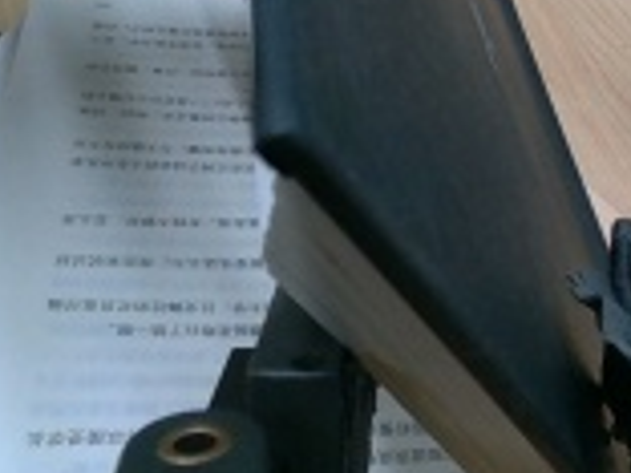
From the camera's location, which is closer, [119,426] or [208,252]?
[119,426]

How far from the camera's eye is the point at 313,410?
0.237 feet

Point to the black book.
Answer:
[414, 127]

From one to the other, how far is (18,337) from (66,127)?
0.073m

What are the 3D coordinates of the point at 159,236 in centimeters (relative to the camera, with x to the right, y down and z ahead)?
(-4.0, 0.0, 23.6)

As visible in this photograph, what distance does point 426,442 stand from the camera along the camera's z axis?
0.191 meters

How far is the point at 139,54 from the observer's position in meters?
0.285

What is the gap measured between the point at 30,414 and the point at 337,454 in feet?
0.465

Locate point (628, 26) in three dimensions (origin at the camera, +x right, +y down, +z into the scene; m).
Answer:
(0.122, -0.082, 0.329)

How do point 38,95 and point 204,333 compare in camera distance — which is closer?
point 204,333

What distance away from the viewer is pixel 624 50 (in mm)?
317

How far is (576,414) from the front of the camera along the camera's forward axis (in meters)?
0.079

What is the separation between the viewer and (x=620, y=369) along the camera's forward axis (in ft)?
0.271

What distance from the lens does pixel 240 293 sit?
0.739 feet

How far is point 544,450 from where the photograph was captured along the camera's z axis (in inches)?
2.84

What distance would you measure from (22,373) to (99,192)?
0.058 metres

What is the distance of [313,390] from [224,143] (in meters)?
0.196

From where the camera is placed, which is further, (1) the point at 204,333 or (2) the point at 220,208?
(2) the point at 220,208
